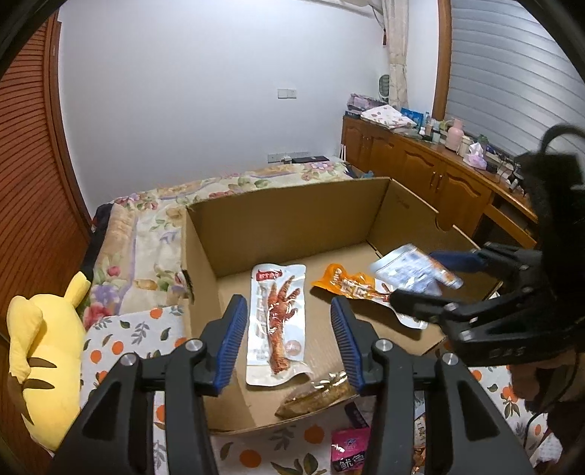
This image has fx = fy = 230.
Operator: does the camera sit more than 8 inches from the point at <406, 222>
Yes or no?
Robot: yes
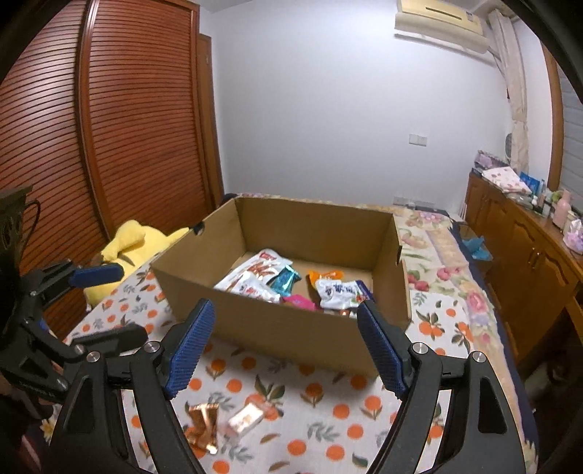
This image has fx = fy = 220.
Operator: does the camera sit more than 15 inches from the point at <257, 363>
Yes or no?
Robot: no
